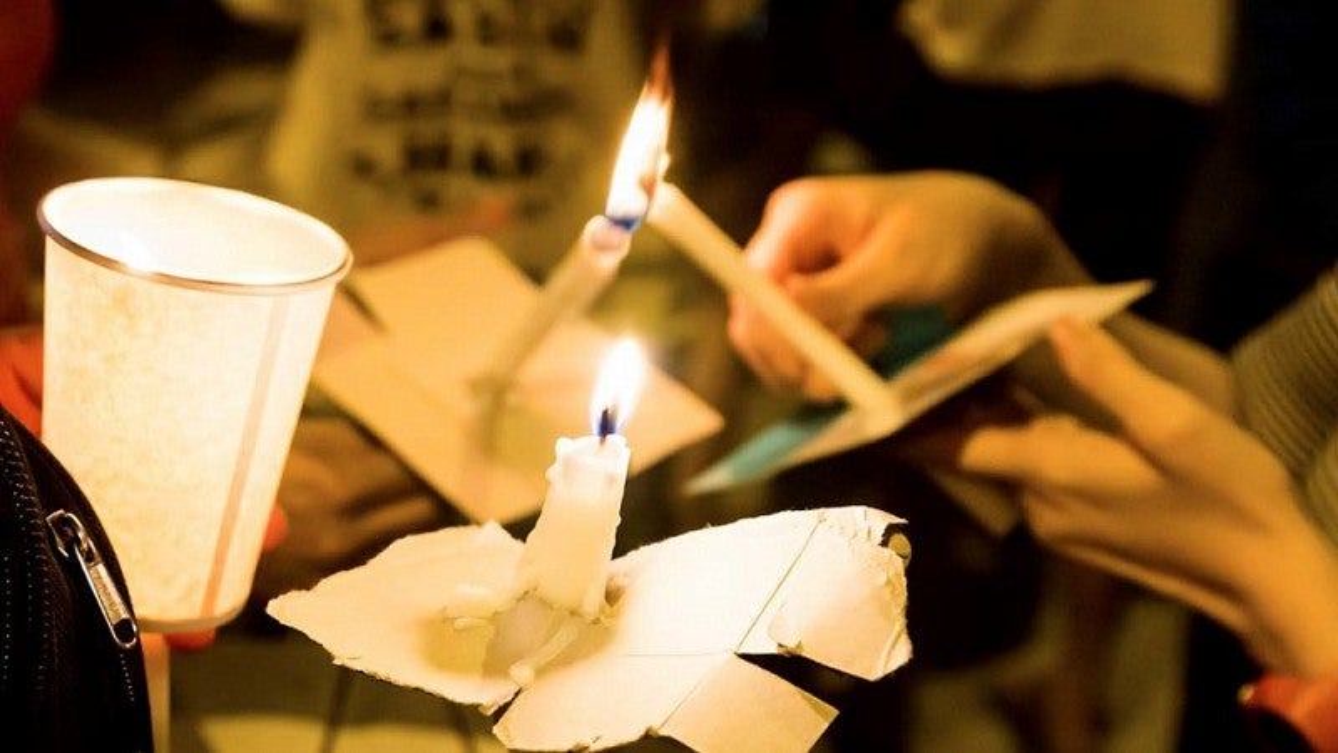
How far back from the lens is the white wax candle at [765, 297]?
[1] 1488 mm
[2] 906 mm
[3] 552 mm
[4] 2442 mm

[3] 552 mm

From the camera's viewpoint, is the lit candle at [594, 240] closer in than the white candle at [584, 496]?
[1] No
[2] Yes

[1] No

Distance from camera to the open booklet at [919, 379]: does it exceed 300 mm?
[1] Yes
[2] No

[1] Yes

